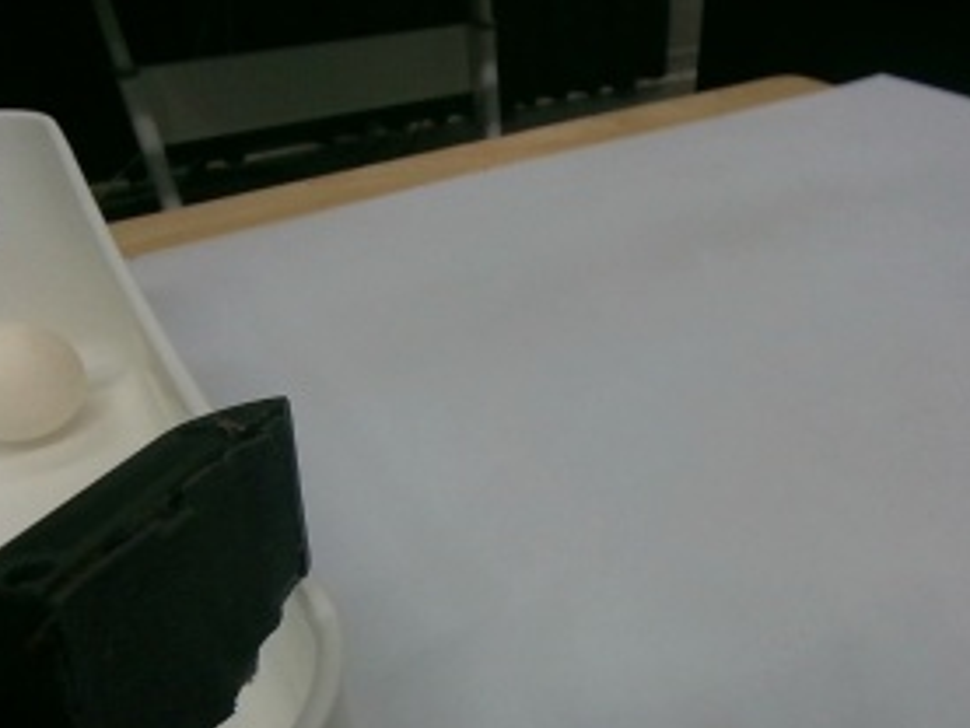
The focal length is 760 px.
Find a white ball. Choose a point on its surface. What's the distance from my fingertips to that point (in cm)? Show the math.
Where the fingertips would meet: pixel (674, 446), depth ≈ 11.2 cm
White ball: pixel (8, 372), depth ≈ 25.2 cm
Forward = object depth − fingertip depth = 25.2 − 11.2 = 14.0 cm
Right of the fingertips ≈ -20.9 cm
Down from the fingertips ≈ -1.6 cm
Straight-line distance = √(forward² + right² + down²) = √(14.0² + (-20.9)² + (-1.6)²) = 25.2 cm
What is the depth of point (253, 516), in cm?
7.7
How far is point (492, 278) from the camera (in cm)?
35.7
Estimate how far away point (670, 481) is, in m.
0.256
